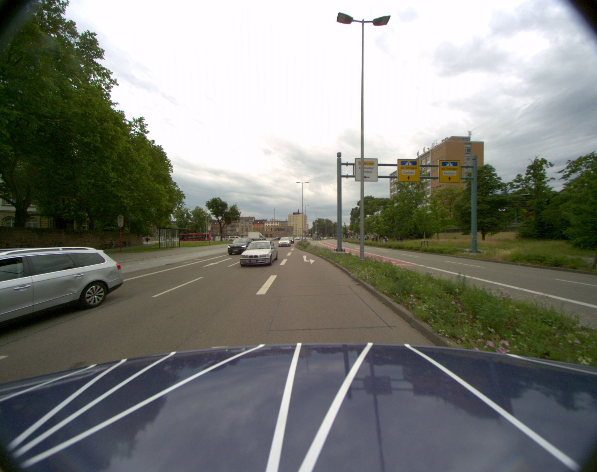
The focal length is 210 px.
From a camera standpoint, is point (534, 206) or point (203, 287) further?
point (534, 206)

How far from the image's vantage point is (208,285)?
781cm

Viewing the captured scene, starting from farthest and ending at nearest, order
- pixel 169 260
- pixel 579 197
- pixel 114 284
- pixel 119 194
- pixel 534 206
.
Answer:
pixel 534 206 → pixel 119 194 → pixel 169 260 → pixel 579 197 → pixel 114 284

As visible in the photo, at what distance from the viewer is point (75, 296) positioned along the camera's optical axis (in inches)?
183

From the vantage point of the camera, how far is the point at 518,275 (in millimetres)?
9218

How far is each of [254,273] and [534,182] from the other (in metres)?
37.9

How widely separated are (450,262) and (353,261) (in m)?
7.21

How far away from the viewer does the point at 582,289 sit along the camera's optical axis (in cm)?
674

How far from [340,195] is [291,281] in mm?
9476

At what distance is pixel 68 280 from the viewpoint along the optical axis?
4.59 metres

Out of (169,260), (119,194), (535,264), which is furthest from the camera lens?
(119,194)

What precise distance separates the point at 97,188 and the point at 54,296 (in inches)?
856

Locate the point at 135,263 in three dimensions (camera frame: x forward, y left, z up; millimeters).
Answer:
(14509, 11358, -1749)

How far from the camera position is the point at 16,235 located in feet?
49.4

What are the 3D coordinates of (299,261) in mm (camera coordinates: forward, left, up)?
(14256, -13, -1570)

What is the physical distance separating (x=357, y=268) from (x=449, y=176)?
12.3 m

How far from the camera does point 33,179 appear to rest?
17446 mm

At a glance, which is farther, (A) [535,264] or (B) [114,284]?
(A) [535,264]

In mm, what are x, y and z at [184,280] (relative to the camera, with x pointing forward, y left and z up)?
(8895, 4878, -1790)

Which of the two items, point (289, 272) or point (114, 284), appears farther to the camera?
point (289, 272)

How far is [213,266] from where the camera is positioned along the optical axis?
13.0 meters

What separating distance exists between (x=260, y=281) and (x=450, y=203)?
76.0 m

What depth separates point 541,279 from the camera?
8420mm
